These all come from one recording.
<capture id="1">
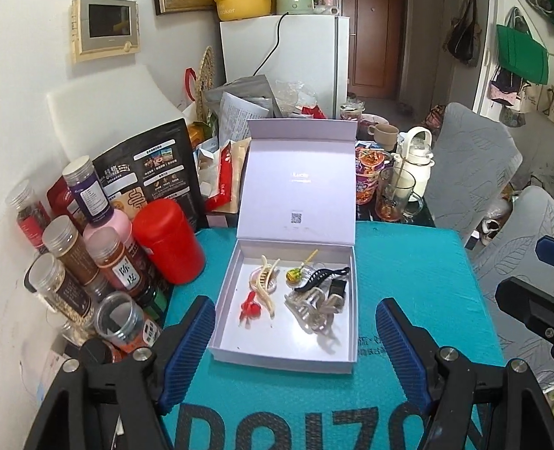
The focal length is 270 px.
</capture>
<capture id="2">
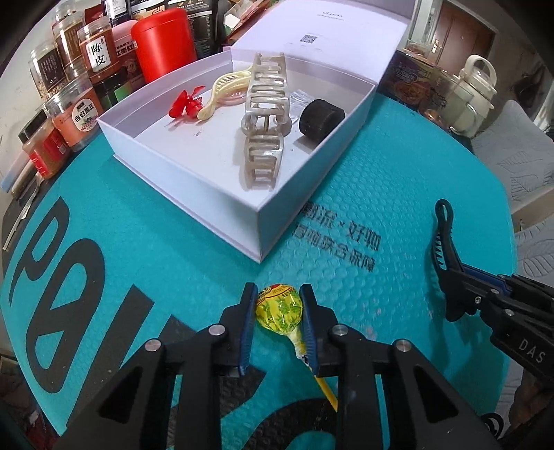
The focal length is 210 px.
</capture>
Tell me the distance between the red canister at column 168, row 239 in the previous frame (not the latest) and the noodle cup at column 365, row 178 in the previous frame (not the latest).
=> Roughly 17.3 inches
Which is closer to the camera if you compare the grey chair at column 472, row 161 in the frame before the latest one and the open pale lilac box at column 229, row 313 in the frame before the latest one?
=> The open pale lilac box
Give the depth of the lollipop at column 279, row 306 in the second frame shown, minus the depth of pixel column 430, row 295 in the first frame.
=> -13.1 inches
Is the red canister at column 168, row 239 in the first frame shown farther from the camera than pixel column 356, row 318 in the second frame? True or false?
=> True
